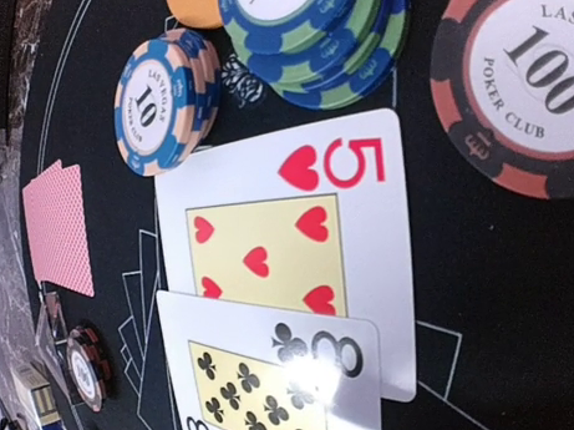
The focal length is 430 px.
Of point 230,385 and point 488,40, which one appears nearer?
point 488,40

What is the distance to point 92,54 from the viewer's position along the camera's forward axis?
0.548 ft

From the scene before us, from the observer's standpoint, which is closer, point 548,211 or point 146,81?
point 548,211

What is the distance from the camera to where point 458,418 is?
77 millimetres

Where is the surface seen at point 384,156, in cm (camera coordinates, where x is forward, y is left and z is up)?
(8.4, -1.9, 1.2)

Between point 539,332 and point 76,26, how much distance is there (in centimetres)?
22.0

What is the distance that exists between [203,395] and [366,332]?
2.92 inches

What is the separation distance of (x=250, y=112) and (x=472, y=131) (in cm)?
6.1

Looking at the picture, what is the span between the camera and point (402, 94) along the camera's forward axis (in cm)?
8.0

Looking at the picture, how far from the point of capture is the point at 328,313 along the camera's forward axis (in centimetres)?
9.7

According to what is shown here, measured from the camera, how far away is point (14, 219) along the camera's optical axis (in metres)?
0.294

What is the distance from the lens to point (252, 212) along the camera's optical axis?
11.0cm

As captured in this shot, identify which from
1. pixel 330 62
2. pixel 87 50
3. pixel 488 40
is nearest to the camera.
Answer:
pixel 488 40

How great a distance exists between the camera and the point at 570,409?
0.202 feet

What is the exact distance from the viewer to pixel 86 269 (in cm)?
18.9

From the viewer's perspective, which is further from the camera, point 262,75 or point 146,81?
point 146,81

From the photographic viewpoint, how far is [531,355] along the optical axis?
0.067 m

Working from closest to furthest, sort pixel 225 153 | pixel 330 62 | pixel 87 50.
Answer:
pixel 330 62 < pixel 225 153 < pixel 87 50

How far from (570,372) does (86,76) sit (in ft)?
0.663

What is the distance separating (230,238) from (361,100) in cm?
5.3

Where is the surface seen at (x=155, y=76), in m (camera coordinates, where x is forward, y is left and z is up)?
(0.112, 0.037, 0.039)

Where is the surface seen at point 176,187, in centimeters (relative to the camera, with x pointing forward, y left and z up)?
(13.1, 3.5, 0.9)

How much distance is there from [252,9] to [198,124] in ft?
0.115
